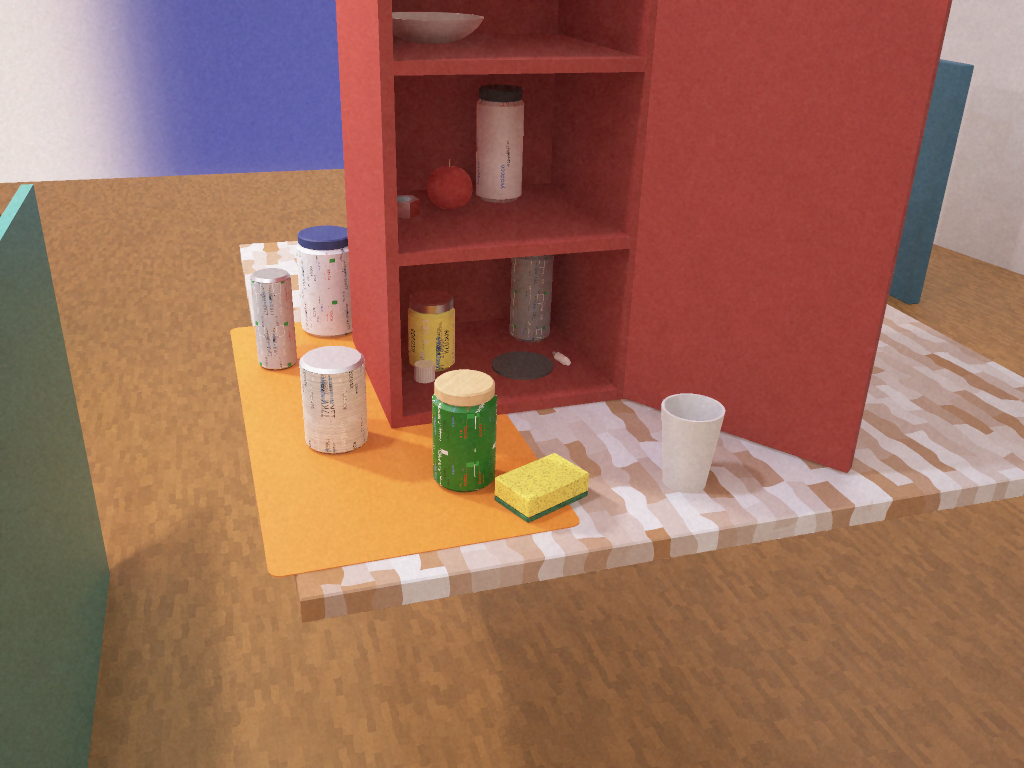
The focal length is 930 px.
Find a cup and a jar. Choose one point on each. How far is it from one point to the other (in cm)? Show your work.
Cup: pixel (689, 440), depth ≈ 99.9 cm
Jar: pixel (464, 430), depth ≈ 98.1 cm
Gap in the image plane ≈ 24.1 cm
Depth gap = 99.9 − 98.1 = 1.8 cm
Total distance = √(gap in the image plane² + depth gap²) = √(24.1² + 1.8²) = 24.2 cm
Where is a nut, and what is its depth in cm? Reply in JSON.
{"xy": [408, 206], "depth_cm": 118.2}
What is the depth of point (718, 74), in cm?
101.2
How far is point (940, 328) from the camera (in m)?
3.484
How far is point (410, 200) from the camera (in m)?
1.191
